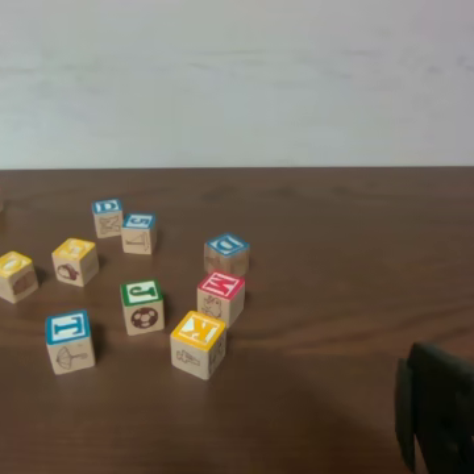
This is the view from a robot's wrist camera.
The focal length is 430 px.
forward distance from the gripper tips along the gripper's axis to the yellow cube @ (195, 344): 6.3 inches
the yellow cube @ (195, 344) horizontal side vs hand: right
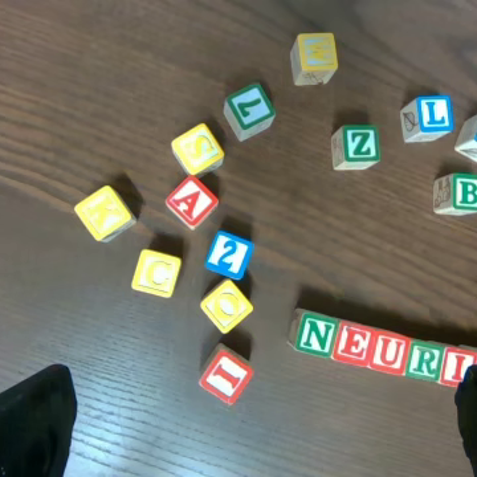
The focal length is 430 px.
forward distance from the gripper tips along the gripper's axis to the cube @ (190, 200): 9.0 inches
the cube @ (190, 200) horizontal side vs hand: left
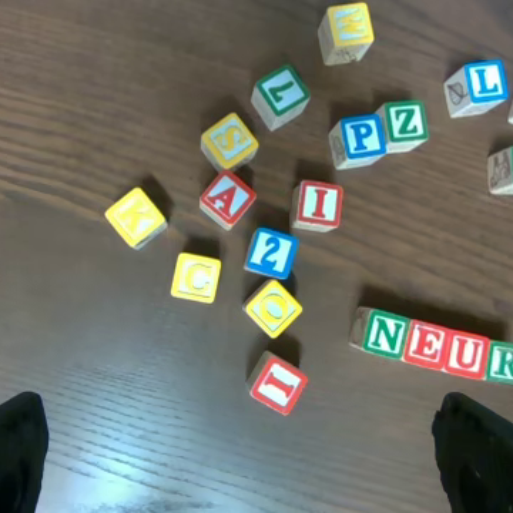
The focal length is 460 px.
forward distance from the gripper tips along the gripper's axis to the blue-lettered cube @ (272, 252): 8.5 inches
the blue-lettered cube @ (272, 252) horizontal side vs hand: right
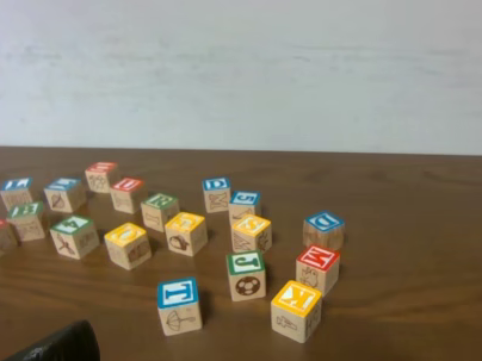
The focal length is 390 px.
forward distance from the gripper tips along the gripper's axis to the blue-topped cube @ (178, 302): 6.6 inches
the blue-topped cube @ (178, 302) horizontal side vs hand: left
